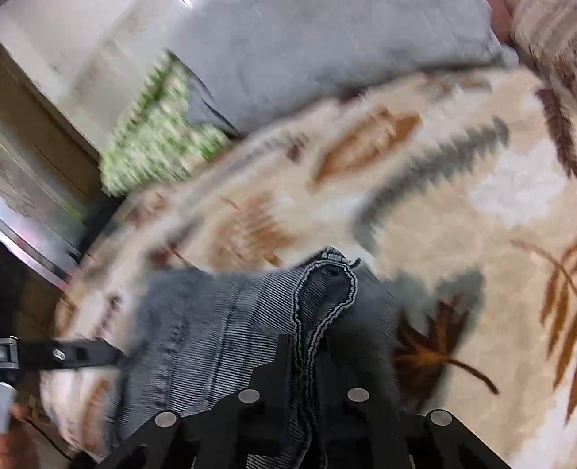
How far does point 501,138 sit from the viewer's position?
0.218 m

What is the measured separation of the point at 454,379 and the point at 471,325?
0.037 m

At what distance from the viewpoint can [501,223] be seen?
0.554ft

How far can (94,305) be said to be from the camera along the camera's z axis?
0.444m

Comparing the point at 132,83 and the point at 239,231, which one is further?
the point at 132,83

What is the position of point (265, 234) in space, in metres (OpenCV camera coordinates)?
(-0.025, 0.000, 0.300)

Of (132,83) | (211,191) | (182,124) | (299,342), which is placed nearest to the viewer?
(299,342)

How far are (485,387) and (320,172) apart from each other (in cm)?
28.1

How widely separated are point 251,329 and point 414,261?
0.429ft

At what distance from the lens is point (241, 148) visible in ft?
1.699

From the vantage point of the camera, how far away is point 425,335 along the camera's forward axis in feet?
0.491

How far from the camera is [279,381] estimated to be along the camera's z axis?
8.8 centimetres

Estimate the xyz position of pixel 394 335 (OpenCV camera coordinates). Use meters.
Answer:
(0.070, 0.065, 0.161)

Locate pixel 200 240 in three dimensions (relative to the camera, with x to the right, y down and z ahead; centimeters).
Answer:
(-12.2, 0.6, 36.6)

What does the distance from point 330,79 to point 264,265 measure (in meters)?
0.349

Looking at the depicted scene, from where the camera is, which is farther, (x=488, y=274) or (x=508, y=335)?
(x=488, y=274)

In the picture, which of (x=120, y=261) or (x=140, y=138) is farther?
(x=140, y=138)

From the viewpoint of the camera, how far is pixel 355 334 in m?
0.123

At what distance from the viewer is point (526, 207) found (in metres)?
0.162

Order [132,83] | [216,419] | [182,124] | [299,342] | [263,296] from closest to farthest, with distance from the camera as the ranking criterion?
[216,419] < [299,342] < [263,296] < [182,124] < [132,83]

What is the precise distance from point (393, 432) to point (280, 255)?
213 millimetres

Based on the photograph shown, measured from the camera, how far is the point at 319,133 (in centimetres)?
39.1

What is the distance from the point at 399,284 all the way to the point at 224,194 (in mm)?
310
